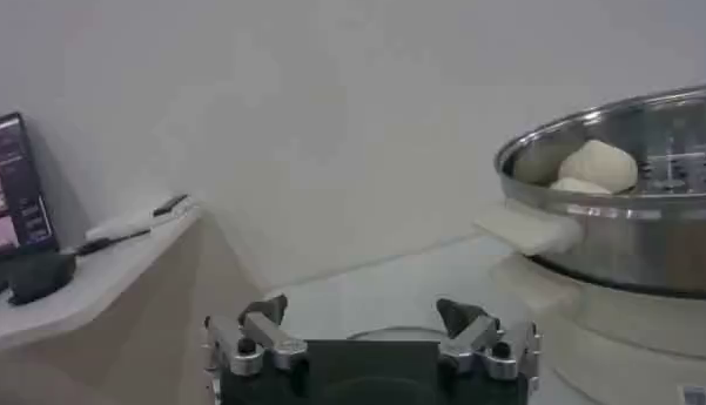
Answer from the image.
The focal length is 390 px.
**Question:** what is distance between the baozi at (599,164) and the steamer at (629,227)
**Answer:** 7.3 inches

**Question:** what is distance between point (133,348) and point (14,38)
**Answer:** 24.7 inches

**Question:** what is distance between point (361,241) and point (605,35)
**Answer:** 20.4 inches

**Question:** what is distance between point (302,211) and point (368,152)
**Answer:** 6.5 inches

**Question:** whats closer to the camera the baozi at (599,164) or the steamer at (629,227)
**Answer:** The steamer

